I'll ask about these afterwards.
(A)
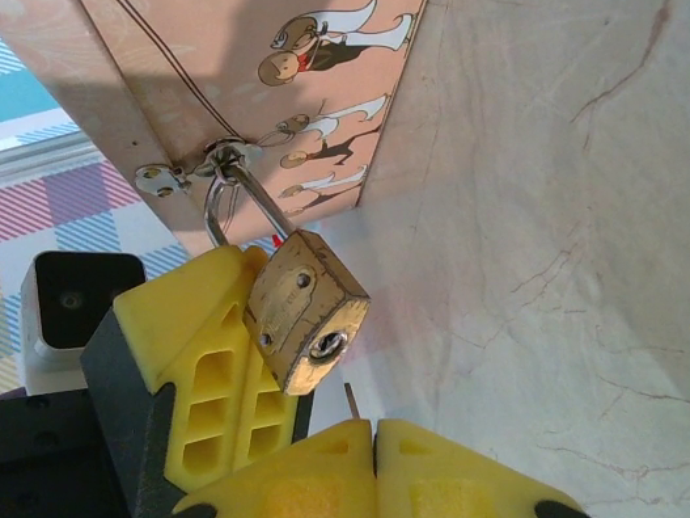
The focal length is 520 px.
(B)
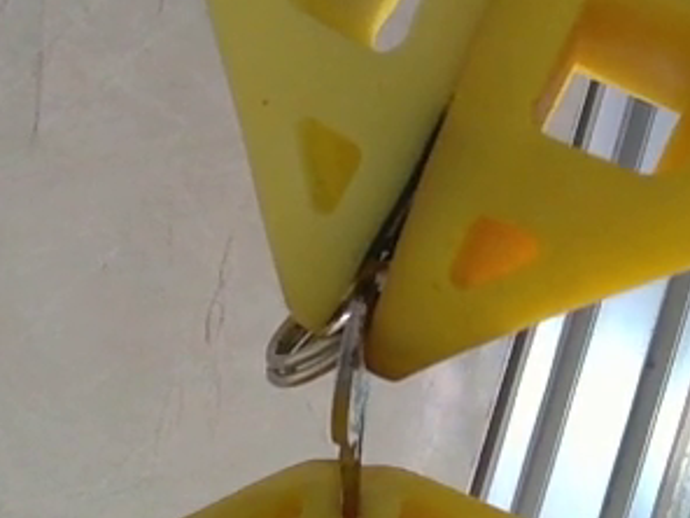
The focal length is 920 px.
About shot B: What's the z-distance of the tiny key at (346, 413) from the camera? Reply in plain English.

In camera coordinates, the tiny key at (346, 413) has a depth of 0.082 m.

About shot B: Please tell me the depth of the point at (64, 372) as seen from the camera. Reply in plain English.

The camera depth at the point at (64, 372) is 0.272 m.

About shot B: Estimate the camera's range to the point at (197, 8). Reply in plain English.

As far as I can tell, the point at (197, 8) is 0.261 m from the camera.

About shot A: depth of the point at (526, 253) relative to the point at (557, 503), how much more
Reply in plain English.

The difference in camera distance, the point at (526, 253) minus the point at (557, 503), is 0.054 m.

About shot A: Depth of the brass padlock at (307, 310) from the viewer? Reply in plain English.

The distance from the camera to the brass padlock at (307, 310) is 0.114 m.

